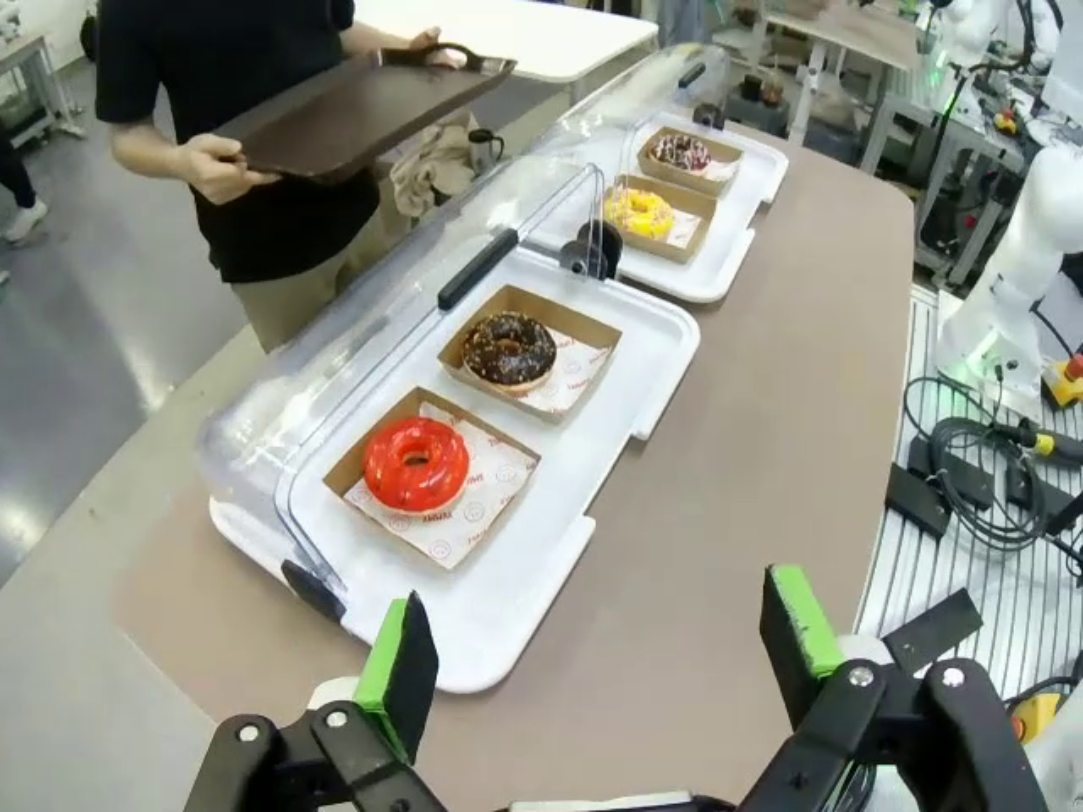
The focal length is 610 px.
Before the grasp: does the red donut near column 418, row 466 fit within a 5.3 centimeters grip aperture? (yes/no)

no

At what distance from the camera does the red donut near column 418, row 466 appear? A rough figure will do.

53 centimeters

